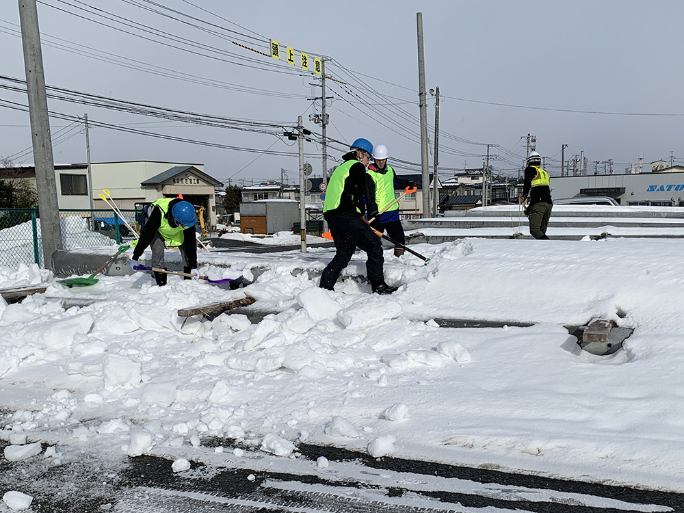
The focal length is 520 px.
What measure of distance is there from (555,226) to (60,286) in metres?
8.55

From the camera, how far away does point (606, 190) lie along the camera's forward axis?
4028cm

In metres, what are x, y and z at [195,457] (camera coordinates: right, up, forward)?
(-0.78, -1.07, 2.75)

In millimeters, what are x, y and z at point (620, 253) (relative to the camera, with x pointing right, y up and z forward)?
(2626, 29, 4883)

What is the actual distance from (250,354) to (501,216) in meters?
10.4

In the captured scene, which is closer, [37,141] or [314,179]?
[37,141]

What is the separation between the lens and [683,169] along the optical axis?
62.4 meters

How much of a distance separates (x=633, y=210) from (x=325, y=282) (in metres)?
10.1

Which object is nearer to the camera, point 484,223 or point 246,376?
point 246,376

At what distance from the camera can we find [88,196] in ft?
131

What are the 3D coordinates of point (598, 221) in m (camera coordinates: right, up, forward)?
(5.03, 0.68, 10.15)

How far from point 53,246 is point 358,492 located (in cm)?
833

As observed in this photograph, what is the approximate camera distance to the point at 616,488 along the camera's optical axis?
2295mm

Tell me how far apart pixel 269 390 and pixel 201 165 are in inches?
1834

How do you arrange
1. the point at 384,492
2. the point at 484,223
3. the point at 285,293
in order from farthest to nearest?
the point at 484,223 → the point at 285,293 → the point at 384,492

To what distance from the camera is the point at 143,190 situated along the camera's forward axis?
140ft

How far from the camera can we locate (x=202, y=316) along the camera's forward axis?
5090 mm

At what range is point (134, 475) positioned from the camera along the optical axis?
2582 millimetres

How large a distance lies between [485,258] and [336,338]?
1.98 meters

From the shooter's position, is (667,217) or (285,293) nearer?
(285,293)

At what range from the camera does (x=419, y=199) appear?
55906 millimetres

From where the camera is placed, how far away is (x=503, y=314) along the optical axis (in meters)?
4.48

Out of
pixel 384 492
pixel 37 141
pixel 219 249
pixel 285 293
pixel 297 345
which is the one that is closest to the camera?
pixel 384 492
